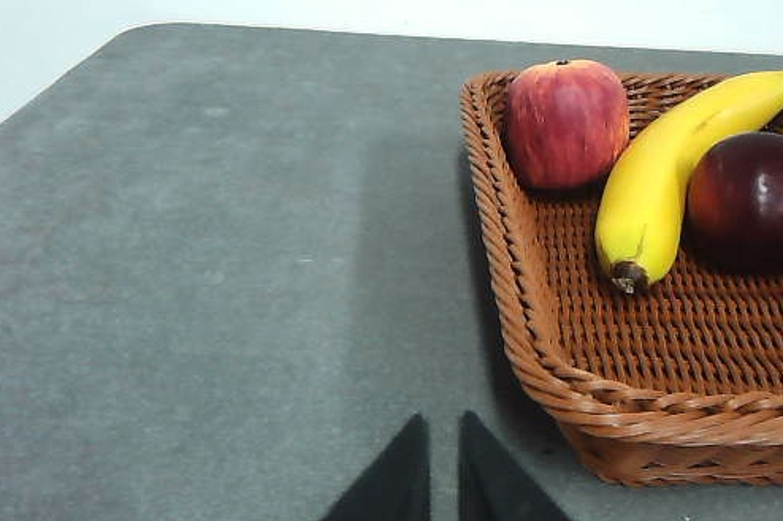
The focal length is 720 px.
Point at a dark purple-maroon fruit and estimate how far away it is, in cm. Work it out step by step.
Location: (758, 193)
Endpoints: (759, 132), (759, 271)
Apparent size = 271 - 132 = 139 px
True size: about 6.4 cm
Distance from the camera = focal length * true size / apparent size = 720 * 6.4 / 139 = 33.2 cm
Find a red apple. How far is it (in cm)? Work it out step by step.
Location: (568, 111)
Endpoints: (567, 60), (567, 187)
Apparent size = 187 - 60 = 127 px
True size: about 6.6 cm
Distance from the camera = focal length * true size / apparent size = 720 * 6.6 / 127 = 37.4 cm
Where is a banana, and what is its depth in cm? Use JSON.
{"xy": [639, 222], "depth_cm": 32.0}
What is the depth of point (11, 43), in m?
0.68
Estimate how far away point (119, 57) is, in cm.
62.4
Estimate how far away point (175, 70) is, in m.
0.60
